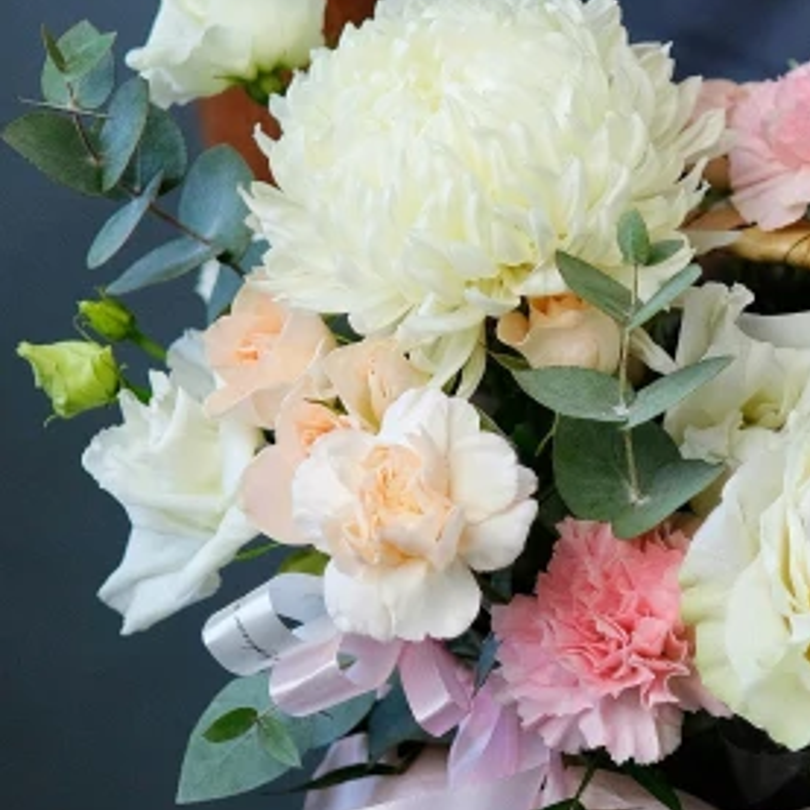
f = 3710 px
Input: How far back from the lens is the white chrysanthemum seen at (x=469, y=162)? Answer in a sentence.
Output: The white chrysanthemum seen at (x=469, y=162) sits about 95.2 cm away.
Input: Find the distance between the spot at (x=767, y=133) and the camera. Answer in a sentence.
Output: The spot at (x=767, y=133) sits about 104.3 cm away.
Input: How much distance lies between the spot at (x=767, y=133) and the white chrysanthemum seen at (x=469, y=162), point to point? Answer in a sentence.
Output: I get 12.1 cm.
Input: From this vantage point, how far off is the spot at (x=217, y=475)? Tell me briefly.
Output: Estimated at 101.3 cm.
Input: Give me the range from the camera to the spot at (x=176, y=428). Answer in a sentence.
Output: I'd say 100.5 cm.
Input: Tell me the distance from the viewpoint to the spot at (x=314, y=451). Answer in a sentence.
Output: The depth is 95.9 cm.
